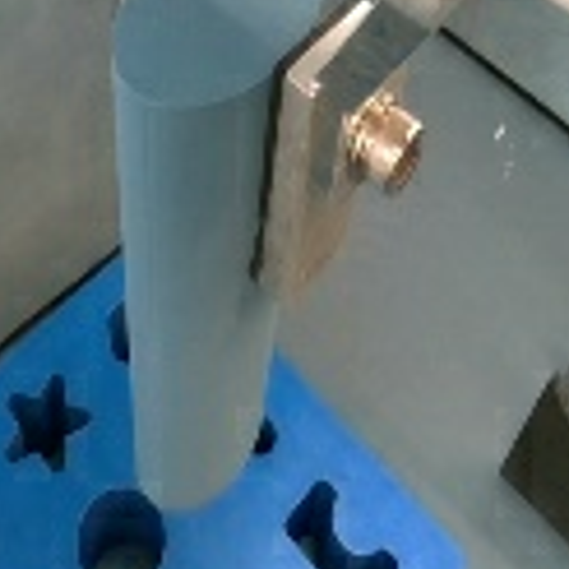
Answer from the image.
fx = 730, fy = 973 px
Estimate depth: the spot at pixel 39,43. The camera is 448mm from the spot at pixel 39,43.
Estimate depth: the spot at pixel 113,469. The camera is 357mm from the spot at pixel 113,469.
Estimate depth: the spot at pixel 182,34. The camera is 121mm from the spot at pixel 182,34.
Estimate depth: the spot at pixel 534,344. The camera is 493mm from the spot at pixel 534,344.
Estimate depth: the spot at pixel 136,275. The camera is 141mm from the spot at pixel 136,275.
